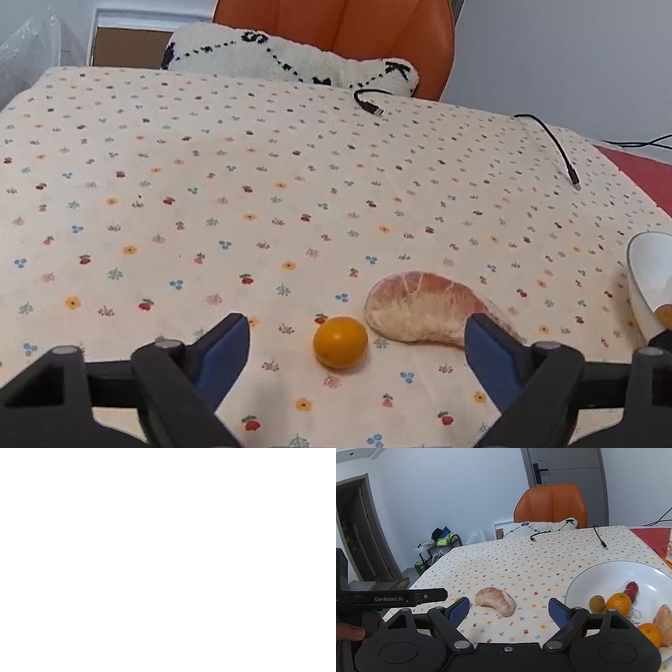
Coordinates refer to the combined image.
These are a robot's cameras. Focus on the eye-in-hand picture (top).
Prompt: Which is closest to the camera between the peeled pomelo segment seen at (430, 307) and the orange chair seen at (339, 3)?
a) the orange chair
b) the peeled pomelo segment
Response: b

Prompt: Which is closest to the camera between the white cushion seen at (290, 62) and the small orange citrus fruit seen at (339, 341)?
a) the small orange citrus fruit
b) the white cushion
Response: a

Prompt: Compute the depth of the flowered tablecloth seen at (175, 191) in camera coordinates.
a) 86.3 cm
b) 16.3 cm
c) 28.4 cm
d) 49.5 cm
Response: c

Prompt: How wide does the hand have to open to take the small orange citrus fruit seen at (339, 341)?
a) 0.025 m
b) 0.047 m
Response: a

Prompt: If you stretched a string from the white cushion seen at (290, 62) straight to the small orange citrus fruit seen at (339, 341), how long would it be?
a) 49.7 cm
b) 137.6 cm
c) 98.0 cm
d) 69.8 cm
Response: d

